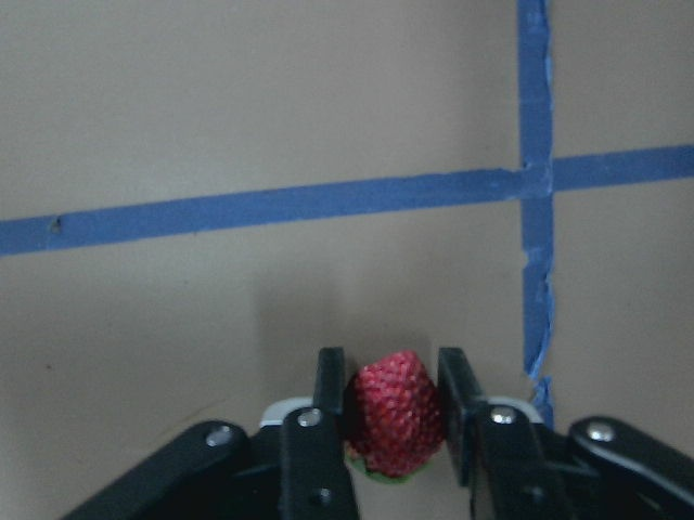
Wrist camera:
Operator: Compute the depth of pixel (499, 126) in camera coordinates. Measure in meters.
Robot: 0.144 meters.
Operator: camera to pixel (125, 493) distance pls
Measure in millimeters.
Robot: 90 millimeters.
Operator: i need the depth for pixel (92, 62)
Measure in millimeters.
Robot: 133 millimeters.
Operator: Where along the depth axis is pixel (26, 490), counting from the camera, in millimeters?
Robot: 159 millimeters.
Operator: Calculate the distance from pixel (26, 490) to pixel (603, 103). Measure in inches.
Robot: 8.3 inches.
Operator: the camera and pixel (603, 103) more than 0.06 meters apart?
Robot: Yes.
